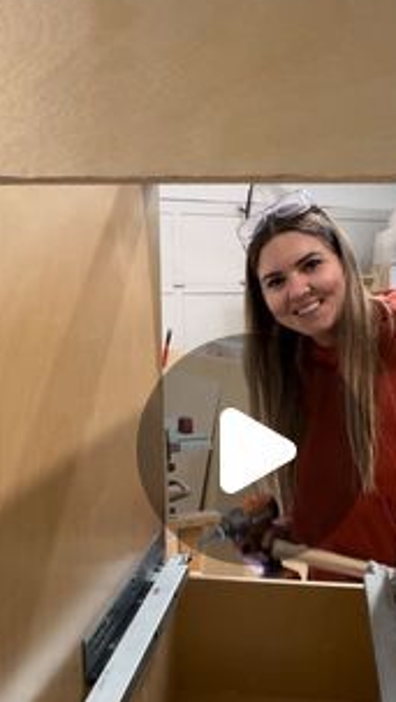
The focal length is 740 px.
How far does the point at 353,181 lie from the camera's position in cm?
40

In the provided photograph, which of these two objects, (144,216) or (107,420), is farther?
(144,216)

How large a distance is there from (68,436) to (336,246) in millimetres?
697

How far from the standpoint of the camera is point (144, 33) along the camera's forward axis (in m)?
0.41

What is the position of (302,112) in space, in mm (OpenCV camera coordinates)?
(55, -122, 401)

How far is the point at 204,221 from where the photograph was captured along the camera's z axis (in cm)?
279

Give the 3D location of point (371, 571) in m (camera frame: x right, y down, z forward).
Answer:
(0.29, 0.37, 1.18)

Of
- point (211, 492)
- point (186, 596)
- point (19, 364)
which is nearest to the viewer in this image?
point (19, 364)

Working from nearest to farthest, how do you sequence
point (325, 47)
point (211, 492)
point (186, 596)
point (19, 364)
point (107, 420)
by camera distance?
point (325, 47) → point (19, 364) → point (107, 420) → point (186, 596) → point (211, 492)

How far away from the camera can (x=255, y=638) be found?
1.17 m

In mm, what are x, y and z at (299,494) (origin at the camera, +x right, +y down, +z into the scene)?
(199, 282, 1407)

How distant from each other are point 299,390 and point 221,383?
155 mm

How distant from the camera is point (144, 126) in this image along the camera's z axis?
42cm

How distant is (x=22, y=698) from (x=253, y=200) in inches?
89.3

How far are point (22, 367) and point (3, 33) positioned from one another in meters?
0.34

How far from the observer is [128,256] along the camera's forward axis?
3.61 ft

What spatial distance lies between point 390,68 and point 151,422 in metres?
0.88

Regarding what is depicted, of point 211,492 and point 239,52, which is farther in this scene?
point 211,492

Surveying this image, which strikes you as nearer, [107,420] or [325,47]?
[325,47]

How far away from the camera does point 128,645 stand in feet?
3.11

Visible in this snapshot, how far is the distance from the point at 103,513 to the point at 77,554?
0.11 metres

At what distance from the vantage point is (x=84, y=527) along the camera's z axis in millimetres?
904

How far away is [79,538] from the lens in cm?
88
